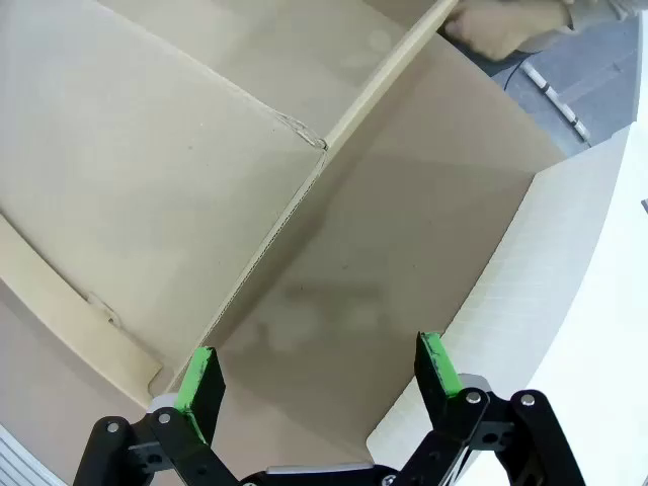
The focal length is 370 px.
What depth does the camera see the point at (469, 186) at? 27.8 cm
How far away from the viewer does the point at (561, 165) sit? 24.4 cm
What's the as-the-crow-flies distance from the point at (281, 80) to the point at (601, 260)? 25.7 cm
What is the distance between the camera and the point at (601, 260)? 14.9 cm
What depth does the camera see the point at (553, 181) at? 24.2 cm
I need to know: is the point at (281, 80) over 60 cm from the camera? no
